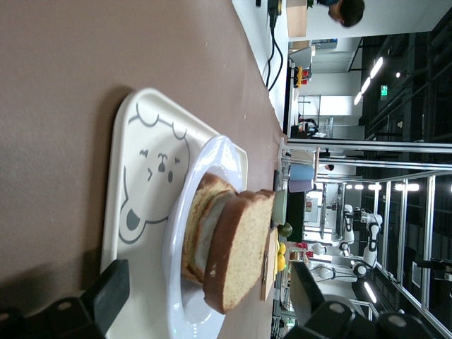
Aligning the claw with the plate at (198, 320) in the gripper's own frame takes twenty-one millimetres to the left and one hundred four millimetres down.
